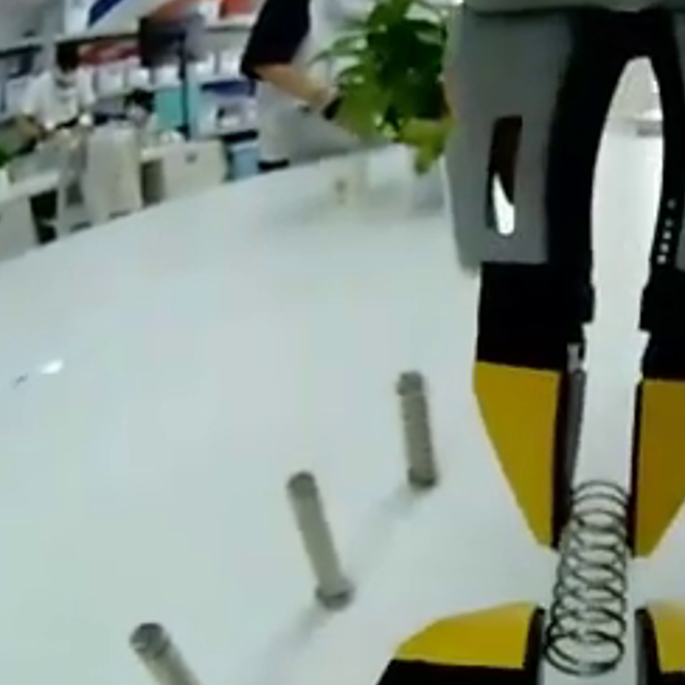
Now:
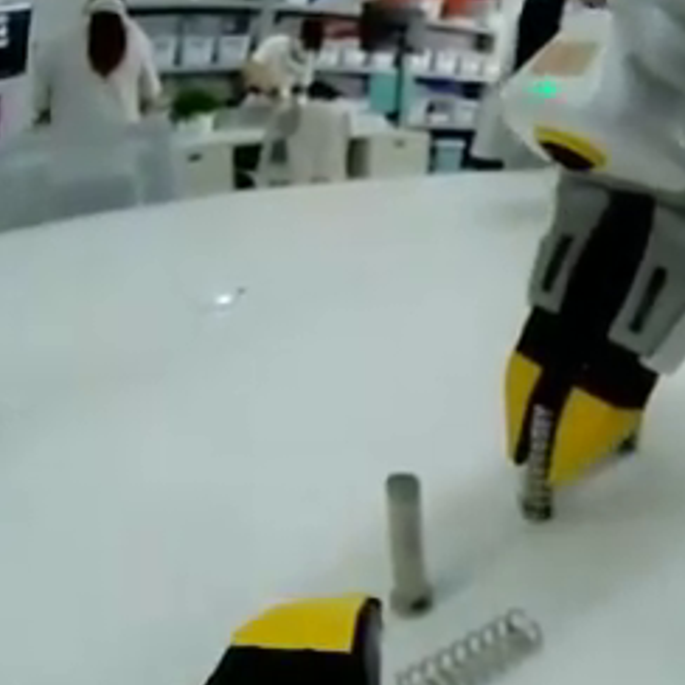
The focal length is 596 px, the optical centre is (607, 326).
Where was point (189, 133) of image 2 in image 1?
out of view
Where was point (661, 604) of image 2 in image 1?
hidden
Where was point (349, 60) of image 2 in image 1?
[134, 80]
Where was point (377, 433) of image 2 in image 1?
[159, 524]
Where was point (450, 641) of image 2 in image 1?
out of view
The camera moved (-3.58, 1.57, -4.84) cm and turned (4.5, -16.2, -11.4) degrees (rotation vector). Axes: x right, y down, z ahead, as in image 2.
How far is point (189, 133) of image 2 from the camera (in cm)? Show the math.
Match in image 1: out of view, so can't triangulate
Estimated depth ≈ 226.0 cm
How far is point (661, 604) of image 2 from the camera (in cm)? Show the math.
Match in image 1: hidden, so can't triangulate
Estimated depth ≈ 21.9 cm
